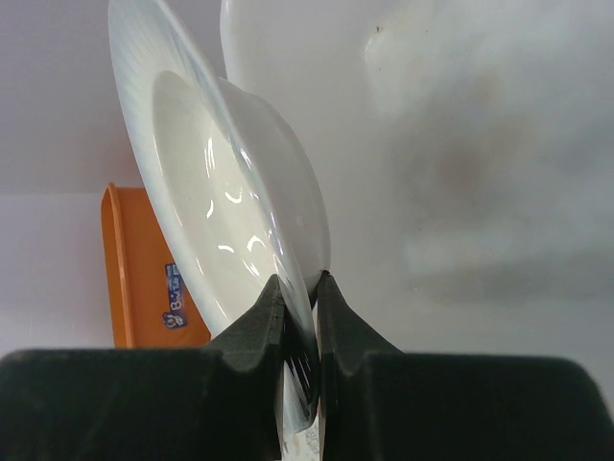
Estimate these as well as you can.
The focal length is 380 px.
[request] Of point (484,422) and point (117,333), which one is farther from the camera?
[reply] Comparing point (117,333) with point (484,422), the object at greater depth is point (117,333).
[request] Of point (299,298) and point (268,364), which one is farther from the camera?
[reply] Comparing point (268,364) with point (299,298), the object at greater depth is point (299,298).
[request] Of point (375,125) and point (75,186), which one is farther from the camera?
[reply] Comparing point (75,186) with point (375,125), the object at greater depth is point (75,186).
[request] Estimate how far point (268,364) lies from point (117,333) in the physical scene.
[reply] Going straight from point (117,333) to point (268,364) covers 91.7 cm.
